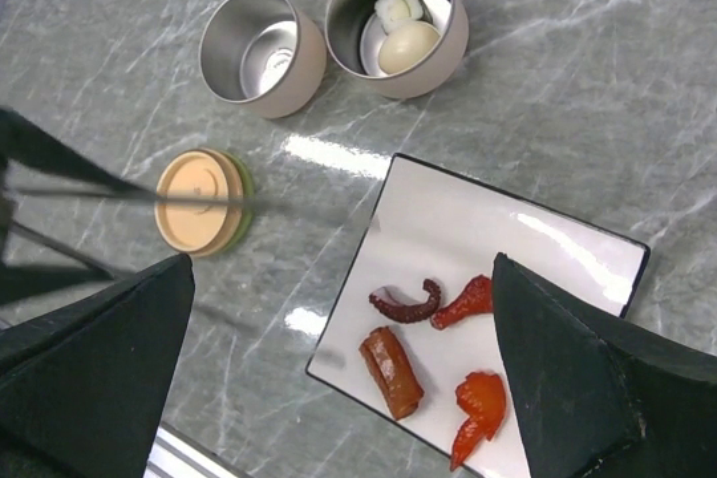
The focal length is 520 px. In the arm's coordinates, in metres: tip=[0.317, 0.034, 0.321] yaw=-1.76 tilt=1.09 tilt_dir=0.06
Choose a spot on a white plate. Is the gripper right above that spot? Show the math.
White plate: at (444, 225)
Going straight down, the gripper lands at: (517, 279)
Offset right in the picture ≈ -0.057 m
Offset up in the picture ≈ 0.045 m
Picture right, in the arm's axes = (cos(yaw), sin(yaw)) = (cos(-1.76), sin(-1.76)) = (-0.188, -0.982)
Picture up, in the arm's axes = (-sin(yaw), cos(yaw)) = (0.982, -0.188)
Move = offset right · picture right + offset up · picture up = -0.057 · (-0.188, -0.982) + 0.045 · (0.982, -0.188) = (0.055, 0.048) m
Target = tip + move = (0.317, 0.034) + (0.055, 0.048) = (0.372, 0.082) m
Length of the move = √(0.055² + 0.048²) = 0.073 m
Lined up (within 0.02 m)? 0.073 ≥ 0.02, so no
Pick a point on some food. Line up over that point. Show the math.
Food: at (384, 355)
Going straight down, the gripper lands at: (517, 279)
Offset right in the picture ≈ -0.108 m
Offset up in the picture ≈ -0.063 m
Picture right, in the arm's axes = (cos(yaw), sin(yaw)) = (cos(-1.76), sin(-1.76)) = (-0.188, -0.982)
Picture up, in the arm's axes = (-sin(yaw), cos(yaw)) = (0.982, -0.188)
Move = offset right · picture right + offset up · picture up = -0.108 · (-0.188, -0.982) + (-0.063) · (0.982, -0.188) = (-0.042, 0.118) m
Target = tip + move = (0.317, 0.034) + (-0.042, 0.118) = (0.275, 0.152) m
Length of the move = √((-0.042)² + 0.118²) = 0.125 m
Lined up before the move (within 0.02 m)? 0.125 ≥ 0.02, so no
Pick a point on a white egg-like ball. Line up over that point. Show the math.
White egg-like ball: at (410, 40)
Going straight down, the gripper lands at: (517, 279)
Offset right in the picture ≈ -0.072 m
Offset up in the picture ≈ 0.203 m
Picture right, in the arm's axes = (cos(yaw), sin(yaw)) = (cos(-1.76), sin(-1.76)) = (-0.188, -0.982)
Picture up, in the arm's axes = (-sin(yaw), cos(yaw)) = (0.982, -0.188)
Move = offset right · picture right + offset up · picture up = -0.072 · (-0.188, -0.982) + 0.203 · (0.982, -0.188) = (0.213, 0.033) m
Target = tip + move = (0.317, 0.034) + (0.213, 0.033) = (0.530, 0.067) m
Length of the move = √(0.213² + 0.033²) = 0.216 m
Lined up before the move (within 0.02 m)? 0.216 ≥ 0.02, so no
